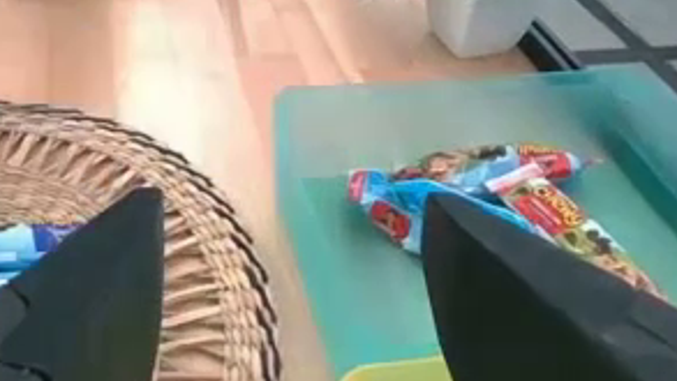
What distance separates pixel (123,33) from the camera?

Pixel (123,33) sits about 0.581 meters away.

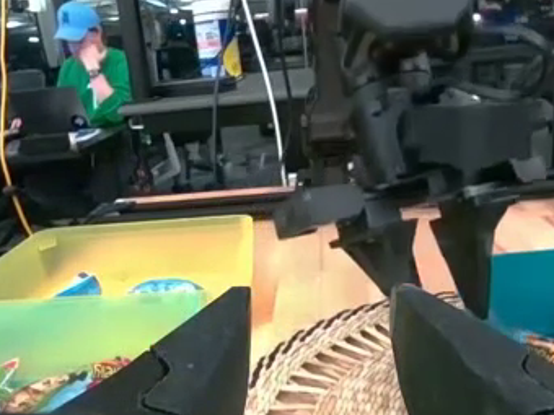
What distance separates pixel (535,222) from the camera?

Pixel (535,222) sits about 0.661 meters away.

